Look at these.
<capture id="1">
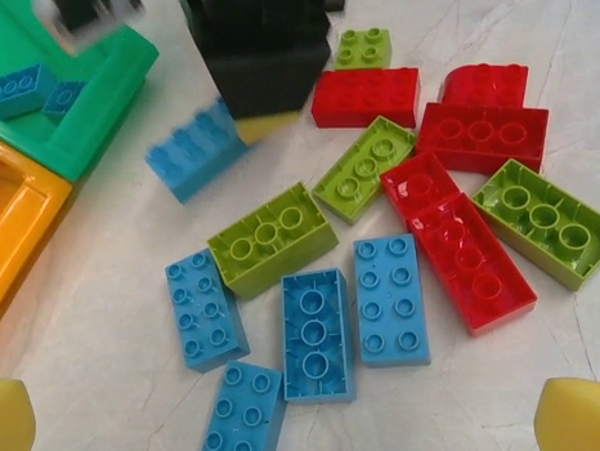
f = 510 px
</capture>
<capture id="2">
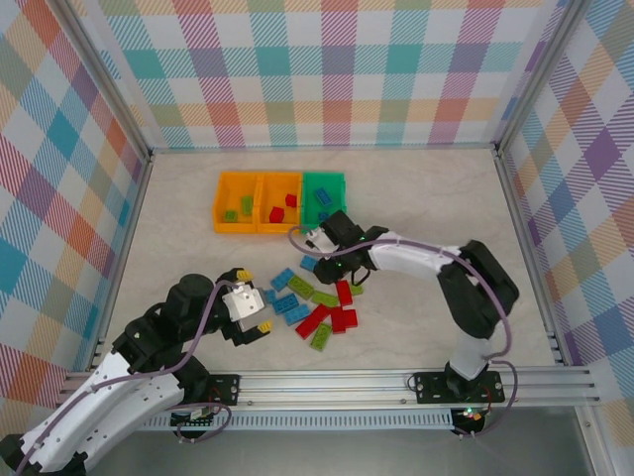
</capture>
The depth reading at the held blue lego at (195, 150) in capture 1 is 0.272m.
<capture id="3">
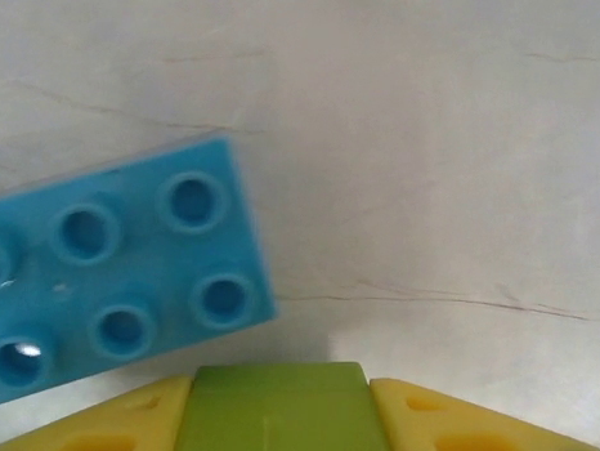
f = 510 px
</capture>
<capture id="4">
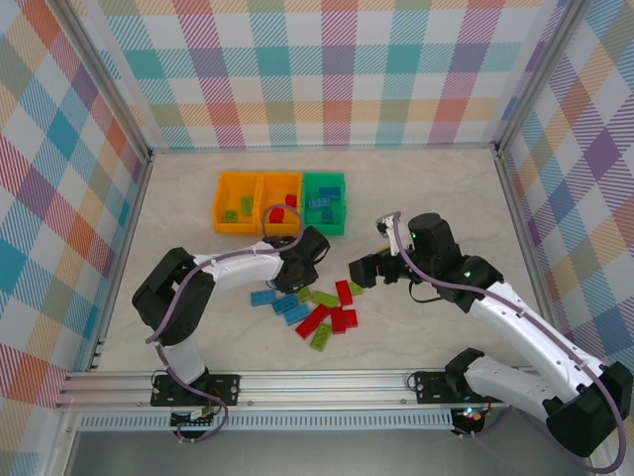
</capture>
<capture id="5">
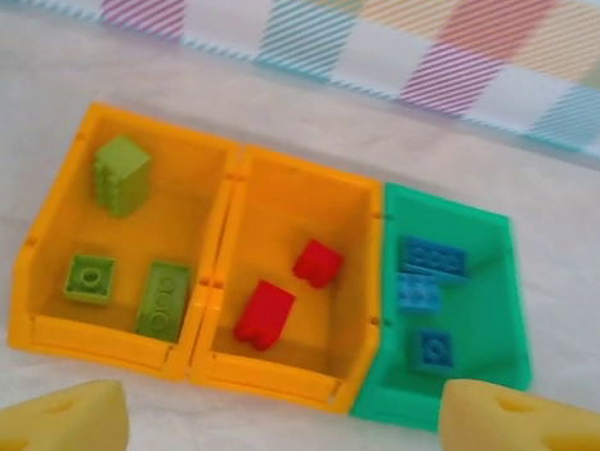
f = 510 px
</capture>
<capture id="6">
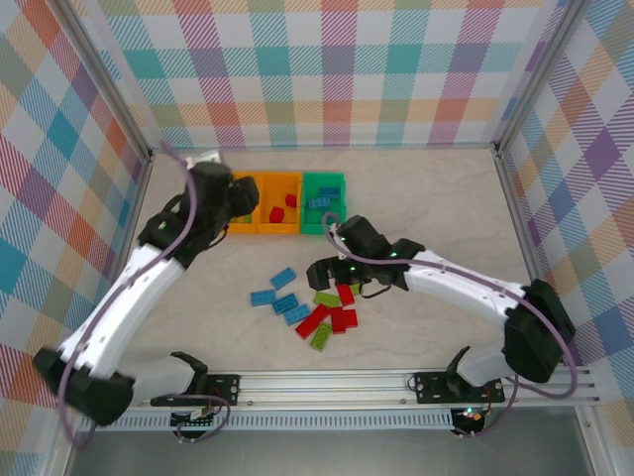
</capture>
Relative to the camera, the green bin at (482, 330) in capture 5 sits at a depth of 0.430m.
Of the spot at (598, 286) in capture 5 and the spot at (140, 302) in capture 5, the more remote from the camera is the spot at (598, 286) in capture 5.
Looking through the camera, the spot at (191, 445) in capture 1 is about 0.271m away.
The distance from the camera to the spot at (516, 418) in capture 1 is 0.234m.
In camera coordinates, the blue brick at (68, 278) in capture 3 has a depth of 0.076m.
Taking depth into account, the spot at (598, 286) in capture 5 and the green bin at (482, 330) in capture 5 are 0.205m apart.
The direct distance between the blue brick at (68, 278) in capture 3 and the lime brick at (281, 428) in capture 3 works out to 0.039m.
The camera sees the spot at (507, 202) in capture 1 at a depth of 0.261m.
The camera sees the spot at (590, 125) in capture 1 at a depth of 0.282m.
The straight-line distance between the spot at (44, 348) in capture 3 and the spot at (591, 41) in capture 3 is 0.117m.
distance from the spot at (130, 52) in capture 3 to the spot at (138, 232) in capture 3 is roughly 0.034m
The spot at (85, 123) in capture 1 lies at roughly 0.348m from the camera.
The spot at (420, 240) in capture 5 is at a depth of 0.472m.
